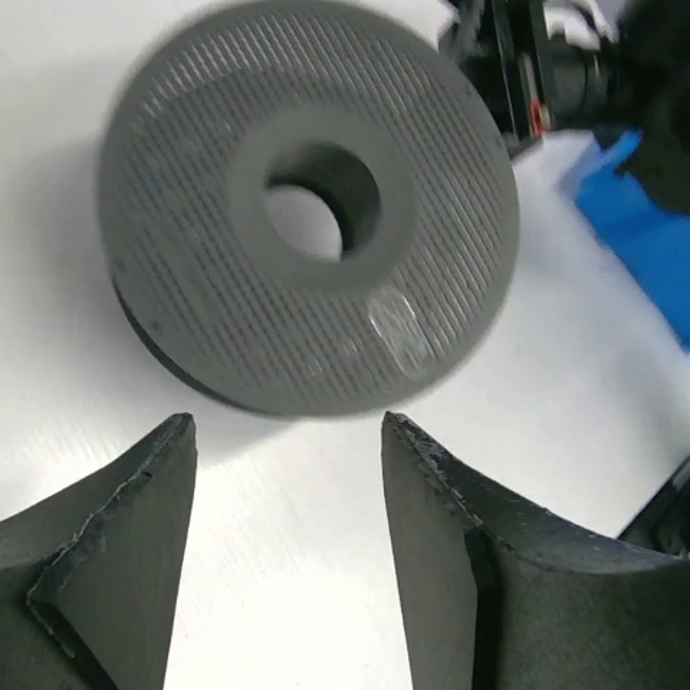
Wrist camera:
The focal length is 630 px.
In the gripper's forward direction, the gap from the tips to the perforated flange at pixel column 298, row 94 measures 18.7 cm.
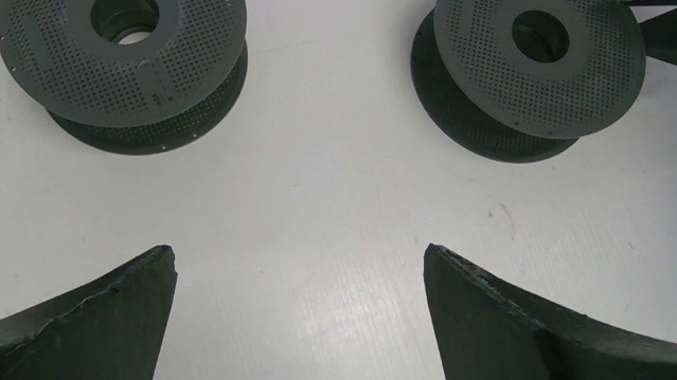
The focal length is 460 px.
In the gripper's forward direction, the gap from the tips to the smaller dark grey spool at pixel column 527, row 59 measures 27.2 cm.
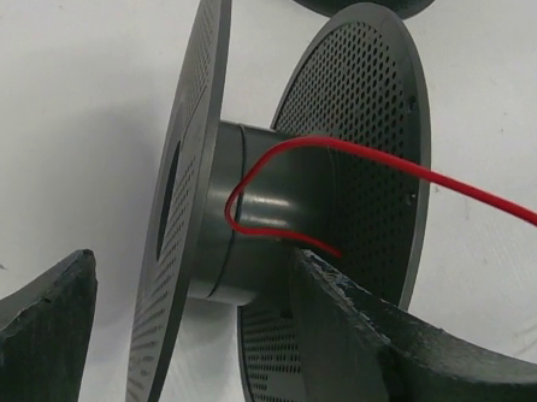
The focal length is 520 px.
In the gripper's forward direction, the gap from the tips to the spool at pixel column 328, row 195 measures 5.6 cm.
